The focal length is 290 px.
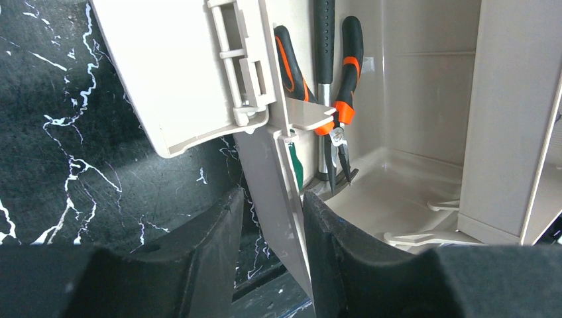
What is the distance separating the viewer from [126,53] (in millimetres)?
99

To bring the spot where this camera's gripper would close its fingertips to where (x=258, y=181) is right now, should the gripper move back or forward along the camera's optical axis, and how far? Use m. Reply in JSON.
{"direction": "forward", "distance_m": 0.050}

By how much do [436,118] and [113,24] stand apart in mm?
286

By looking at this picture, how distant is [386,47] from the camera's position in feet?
0.954

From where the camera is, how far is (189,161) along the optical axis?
0.774ft

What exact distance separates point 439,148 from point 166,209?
272 mm

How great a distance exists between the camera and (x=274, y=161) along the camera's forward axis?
0.153 m

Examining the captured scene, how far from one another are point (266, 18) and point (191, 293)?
0.100 metres

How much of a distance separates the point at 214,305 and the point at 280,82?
89 mm

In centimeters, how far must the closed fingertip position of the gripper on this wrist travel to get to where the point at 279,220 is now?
4.8

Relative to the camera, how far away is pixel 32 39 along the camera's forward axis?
16.5 cm

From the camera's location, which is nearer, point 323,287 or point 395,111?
point 323,287

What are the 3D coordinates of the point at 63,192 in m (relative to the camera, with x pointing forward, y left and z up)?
(0.194, 0.146, -0.021)

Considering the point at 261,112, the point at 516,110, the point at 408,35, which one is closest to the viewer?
the point at 261,112

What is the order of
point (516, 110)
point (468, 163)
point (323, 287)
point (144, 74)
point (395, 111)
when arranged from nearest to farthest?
point (323, 287), point (144, 74), point (516, 110), point (468, 163), point (395, 111)

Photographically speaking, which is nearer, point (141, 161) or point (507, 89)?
point (507, 89)

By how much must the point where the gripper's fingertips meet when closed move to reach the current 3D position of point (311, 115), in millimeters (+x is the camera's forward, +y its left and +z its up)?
(7, -22, 43)

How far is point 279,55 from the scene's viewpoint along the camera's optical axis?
8.69 inches

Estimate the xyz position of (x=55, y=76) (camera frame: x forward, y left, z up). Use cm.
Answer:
(17.5, 13.7, 5.3)

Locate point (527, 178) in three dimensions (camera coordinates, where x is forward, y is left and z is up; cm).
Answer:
(18.1, -16.1, -1.1)

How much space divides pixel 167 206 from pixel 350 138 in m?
0.194

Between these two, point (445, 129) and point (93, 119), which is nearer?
point (93, 119)

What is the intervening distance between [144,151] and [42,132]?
0.203 feet

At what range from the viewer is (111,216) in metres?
0.215

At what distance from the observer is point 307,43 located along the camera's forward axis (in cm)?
24.7

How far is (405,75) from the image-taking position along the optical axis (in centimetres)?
29.2

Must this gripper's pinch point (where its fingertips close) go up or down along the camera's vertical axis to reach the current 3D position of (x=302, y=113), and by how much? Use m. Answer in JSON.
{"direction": "up", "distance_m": 0.045}
